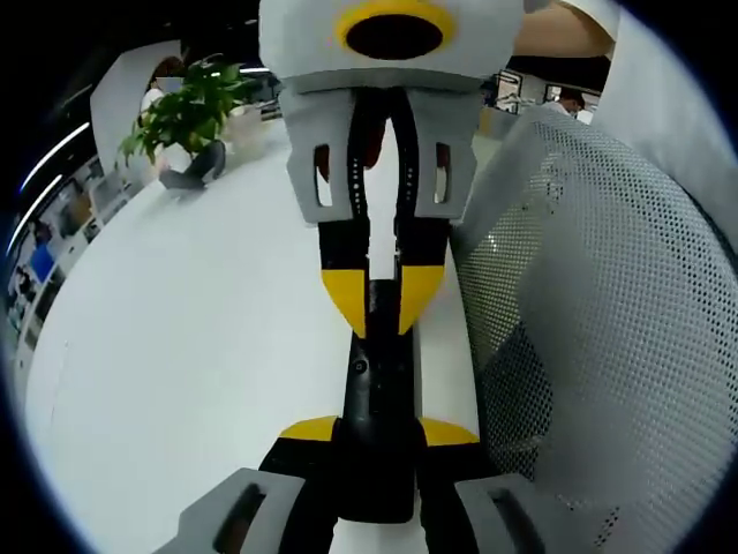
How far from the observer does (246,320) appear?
0.583 feet

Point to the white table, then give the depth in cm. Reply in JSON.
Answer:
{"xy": [185, 345], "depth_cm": 15.9}

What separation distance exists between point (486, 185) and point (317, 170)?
0.580 feet

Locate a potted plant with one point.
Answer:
(185,110)

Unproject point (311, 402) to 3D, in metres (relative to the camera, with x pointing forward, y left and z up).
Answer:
(0.139, 0.044, -0.067)

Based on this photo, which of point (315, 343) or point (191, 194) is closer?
point (315, 343)

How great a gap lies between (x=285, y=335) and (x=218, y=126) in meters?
0.521

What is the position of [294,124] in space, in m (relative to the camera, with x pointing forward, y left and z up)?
(0.081, 0.037, 0.073)

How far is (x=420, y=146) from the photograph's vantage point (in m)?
0.090

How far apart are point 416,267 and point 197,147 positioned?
592 millimetres

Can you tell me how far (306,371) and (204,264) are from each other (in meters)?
0.188

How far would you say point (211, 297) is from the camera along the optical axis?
0.193 meters

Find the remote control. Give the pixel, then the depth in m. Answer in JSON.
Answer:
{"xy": [377, 403], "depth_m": 0.120}

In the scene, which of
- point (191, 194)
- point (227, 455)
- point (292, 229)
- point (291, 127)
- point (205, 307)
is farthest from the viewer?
point (191, 194)

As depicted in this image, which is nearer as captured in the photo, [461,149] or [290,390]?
[461,149]

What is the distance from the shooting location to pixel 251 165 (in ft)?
1.428

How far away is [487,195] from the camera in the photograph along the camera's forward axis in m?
0.208

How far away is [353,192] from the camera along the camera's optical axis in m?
0.102

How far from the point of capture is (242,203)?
12.18 inches

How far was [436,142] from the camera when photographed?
0.290 ft
